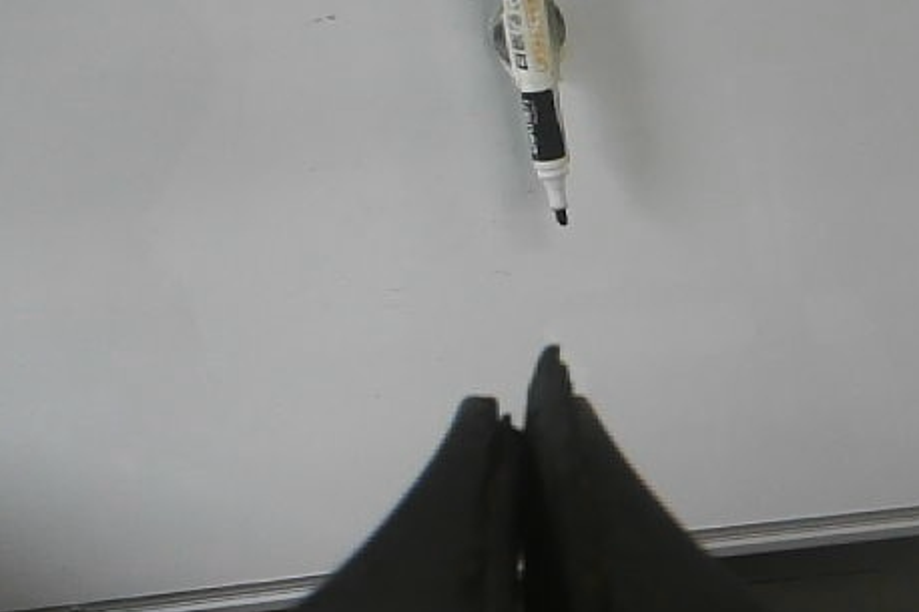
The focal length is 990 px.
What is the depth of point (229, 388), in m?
0.448
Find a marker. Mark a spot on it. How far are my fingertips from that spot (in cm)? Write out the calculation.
Where the fingertips would meet: pixel (525, 527), depth ≈ 11.6 cm
Marker: pixel (530, 31), depth ≈ 36.9 cm
Ahead = object depth - fingertip depth = 36.9 - 11.6 = 25.3 cm
Right of the fingertips ≈ 0.1 cm
Down from the fingertips ≈ -11.3 cm
Distance = sqrt(ahead^2 + right^2 + down^2) = sqrt(25.3^2 + 0.1^2 + (-11.3)^2) = 27.7 cm
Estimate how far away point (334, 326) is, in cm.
44.0
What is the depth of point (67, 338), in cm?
42.9
